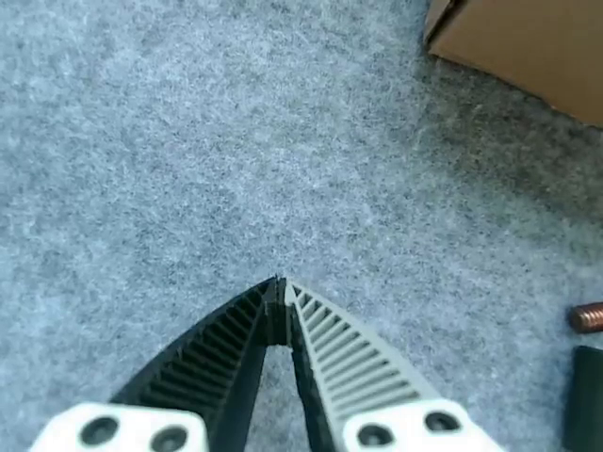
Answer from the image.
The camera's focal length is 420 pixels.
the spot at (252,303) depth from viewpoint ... 0.11 m.
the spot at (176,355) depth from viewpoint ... 0.09 m.
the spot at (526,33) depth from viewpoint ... 0.12 m.
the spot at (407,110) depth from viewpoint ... 0.15 m.
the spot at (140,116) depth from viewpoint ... 0.13 m.
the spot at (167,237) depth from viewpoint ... 0.13 m.
